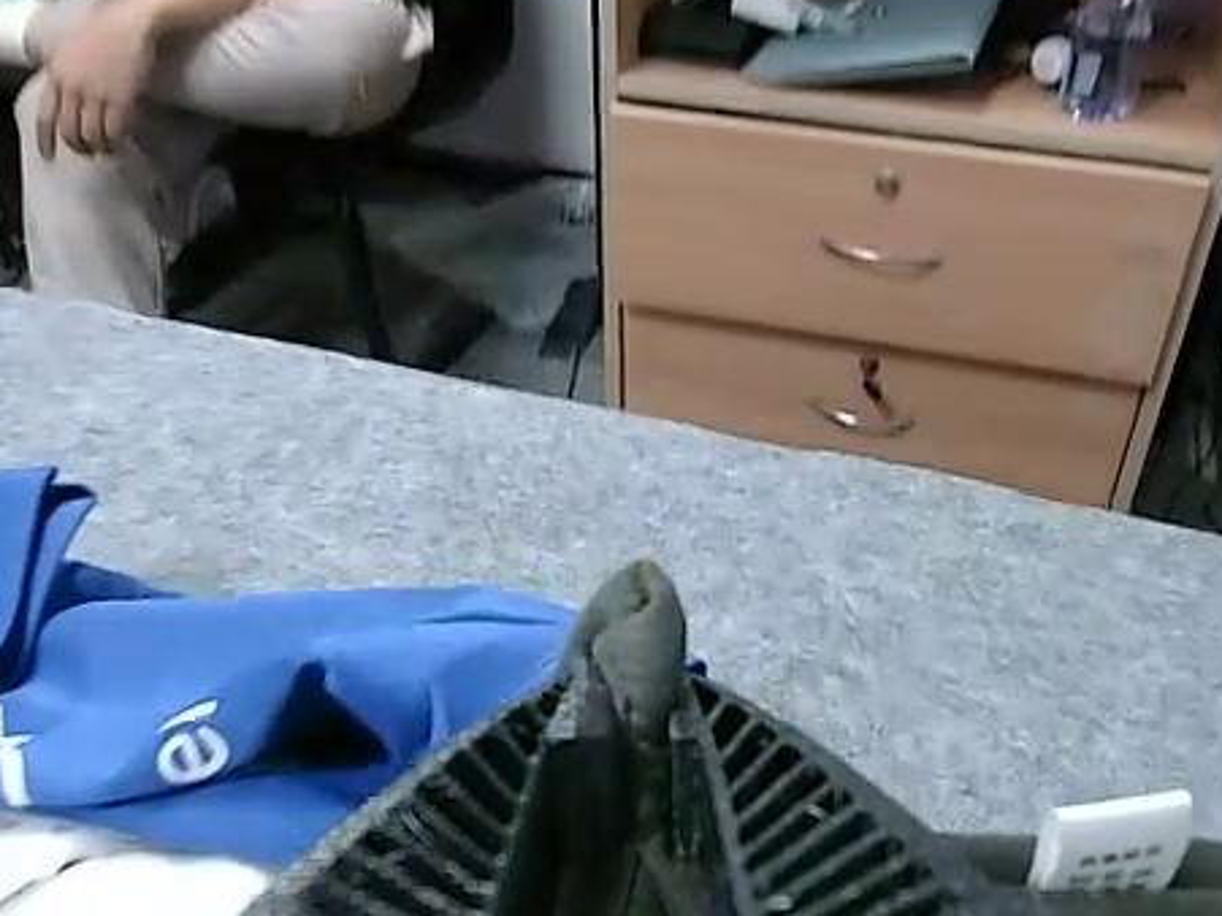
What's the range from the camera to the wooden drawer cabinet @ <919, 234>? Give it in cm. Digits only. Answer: 104
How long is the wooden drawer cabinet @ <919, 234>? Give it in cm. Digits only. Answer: 48
